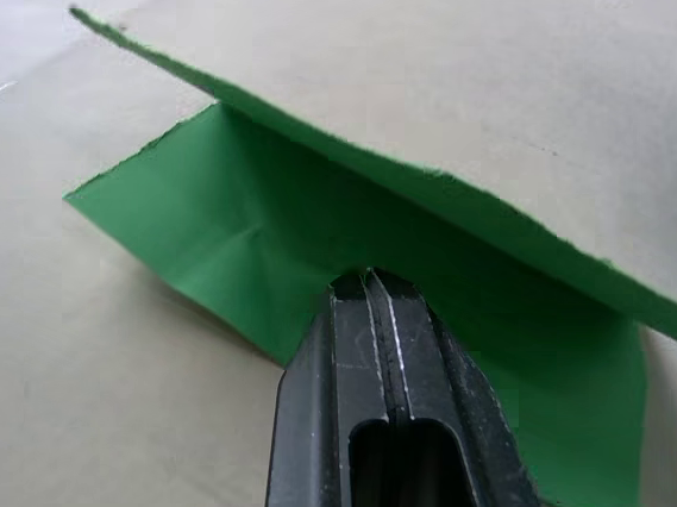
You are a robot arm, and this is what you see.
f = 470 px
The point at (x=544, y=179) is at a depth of 15.2 cm.
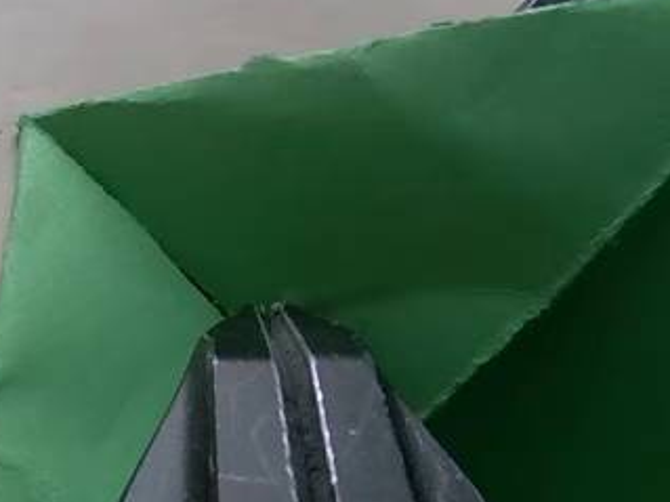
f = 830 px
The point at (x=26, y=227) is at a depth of 10.2 cm.
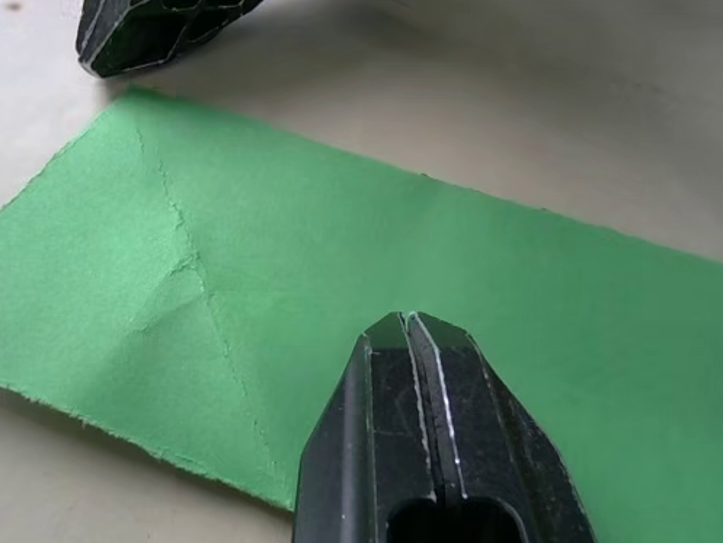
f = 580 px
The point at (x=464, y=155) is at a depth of 12.6 cm.
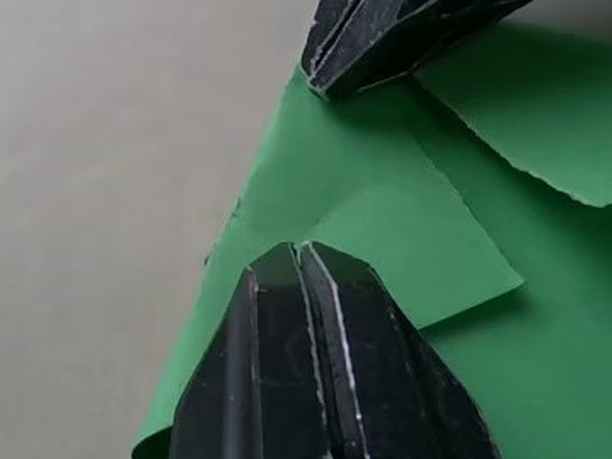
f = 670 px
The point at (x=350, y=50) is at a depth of 11.3 cm.
